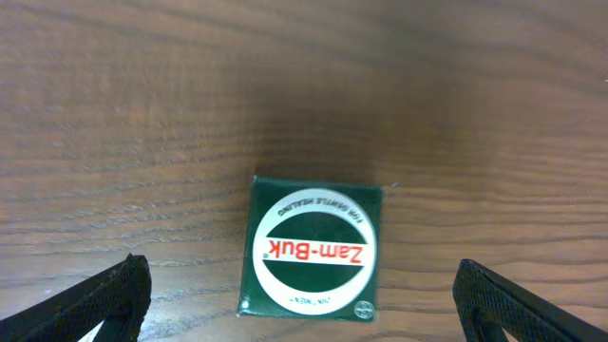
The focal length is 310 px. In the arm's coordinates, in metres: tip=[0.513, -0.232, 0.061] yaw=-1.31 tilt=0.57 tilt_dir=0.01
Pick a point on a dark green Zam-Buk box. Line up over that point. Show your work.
Dark green Zam-Buk box: at (311, 245)
Spot straight below the gripper: (286, 260)
Error right in the picture ≈ 0.011 m
Error up in the picture ≈ 0.006 m
Picture right, in the arm's axes = (cos(yaw), sin(yaw)) = (cos(-1.31), sin(-1.31)) = (0.258, -0.966)
Picture up, in the arm's axes = (-sin(yaw), cos(yaw)) = (0.966, 0.258)
Move = error right * picture right + error up * picture up = 0.011 * (0.258, -0.966) + 0.006 * (0.966, 0.258) = (0.009, -0.009) m
Goal = tip + move = (0.513, -0.232) + (0.009, -0.009) = (0.522, -0.241) m
Distance to move = sqrt(0.009^2 + (-0.009)^2) = 0.013 m
Lined up before moving (within 0.02 m)? 0.013 < 0.02, so yes
